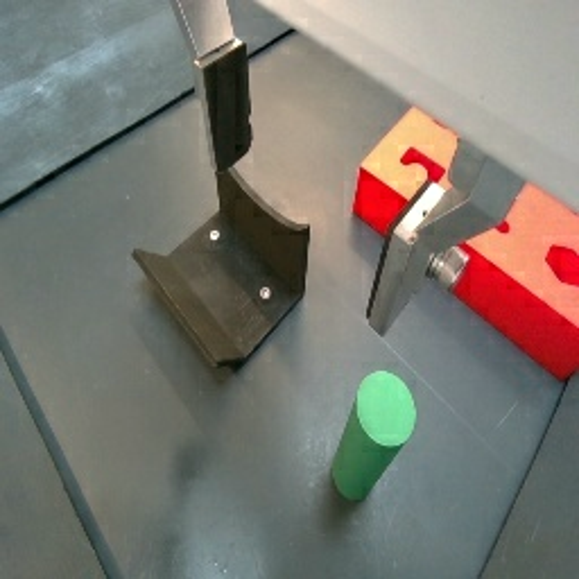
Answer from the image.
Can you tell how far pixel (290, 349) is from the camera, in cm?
Around 32 centimeters.
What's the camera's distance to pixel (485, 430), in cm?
29 centimeters, roughly.
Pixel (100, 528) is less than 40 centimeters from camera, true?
yep
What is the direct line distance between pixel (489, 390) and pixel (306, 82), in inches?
roughly 15 inches
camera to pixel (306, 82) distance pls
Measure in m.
It's about 0.51 meters away.
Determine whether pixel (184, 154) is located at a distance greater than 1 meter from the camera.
nope
